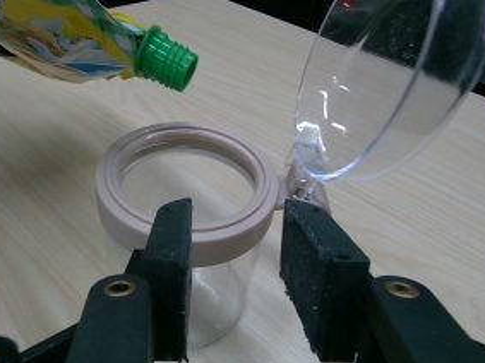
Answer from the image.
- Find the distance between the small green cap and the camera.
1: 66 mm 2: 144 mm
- 2
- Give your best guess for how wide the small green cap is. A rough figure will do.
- 16 mm.
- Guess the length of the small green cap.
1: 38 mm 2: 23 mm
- 2
